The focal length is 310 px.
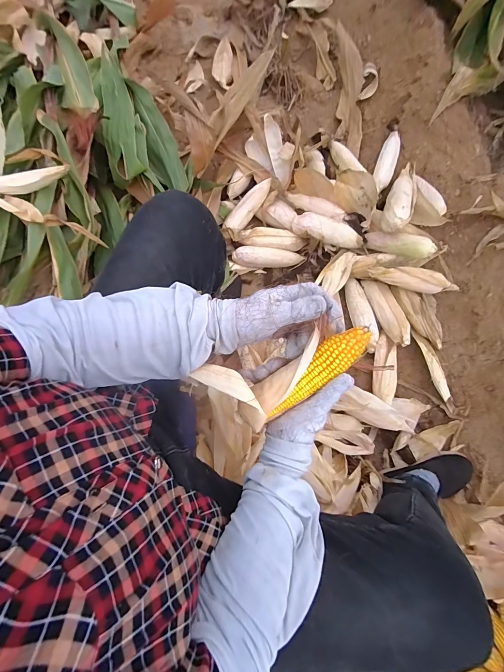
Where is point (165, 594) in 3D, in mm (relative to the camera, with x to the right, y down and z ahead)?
(-67, 199, 238)

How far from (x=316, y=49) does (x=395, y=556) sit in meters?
1.372

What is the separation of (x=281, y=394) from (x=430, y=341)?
0.596m

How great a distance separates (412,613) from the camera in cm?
31.9

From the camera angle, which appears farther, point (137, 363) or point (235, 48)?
point (235, 48)

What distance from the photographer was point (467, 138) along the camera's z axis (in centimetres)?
82.1

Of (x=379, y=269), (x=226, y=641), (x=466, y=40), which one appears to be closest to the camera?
(x=226, y=641)

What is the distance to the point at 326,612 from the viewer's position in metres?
0.336

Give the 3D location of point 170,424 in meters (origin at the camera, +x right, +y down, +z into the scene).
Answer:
(-0.120, 0.130, 0.454)

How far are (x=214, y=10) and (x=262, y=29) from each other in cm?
19.2

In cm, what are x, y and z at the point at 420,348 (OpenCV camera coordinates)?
(47.2, 3.6, 86.6)

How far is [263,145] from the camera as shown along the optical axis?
899mm

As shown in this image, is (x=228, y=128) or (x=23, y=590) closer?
(x=23, y=590)

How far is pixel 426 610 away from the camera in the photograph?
0.318 meters

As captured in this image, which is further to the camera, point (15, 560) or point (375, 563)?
point (375, 563)

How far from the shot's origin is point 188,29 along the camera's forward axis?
42.87 inches

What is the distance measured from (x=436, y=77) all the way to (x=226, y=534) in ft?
3.967

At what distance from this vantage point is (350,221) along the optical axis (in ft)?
2.849

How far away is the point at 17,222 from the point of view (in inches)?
27.47

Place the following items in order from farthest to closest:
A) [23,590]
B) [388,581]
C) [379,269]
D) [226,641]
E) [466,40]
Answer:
[466,40], [379,269], [388,581], [226,641], [23,590]

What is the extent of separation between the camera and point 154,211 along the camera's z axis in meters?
0.421

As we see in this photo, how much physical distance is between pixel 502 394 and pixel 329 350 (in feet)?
2.135

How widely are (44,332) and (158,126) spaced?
78.8 cm
